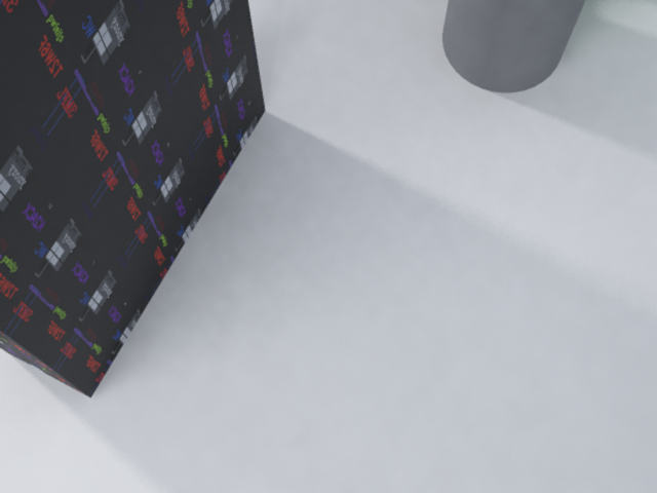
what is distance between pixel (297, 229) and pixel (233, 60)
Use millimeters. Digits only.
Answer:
114
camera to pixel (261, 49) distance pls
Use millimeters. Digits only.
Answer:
595
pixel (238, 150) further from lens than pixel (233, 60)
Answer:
yes
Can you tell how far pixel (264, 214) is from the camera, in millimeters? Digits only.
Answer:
556
